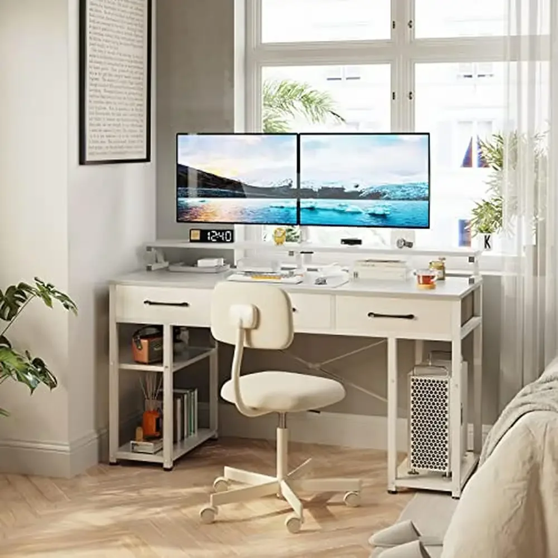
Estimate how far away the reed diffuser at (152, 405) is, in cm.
527.7
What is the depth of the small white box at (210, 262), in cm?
526.6
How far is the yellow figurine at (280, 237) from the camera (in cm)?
525.0
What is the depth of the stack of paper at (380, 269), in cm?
491.8
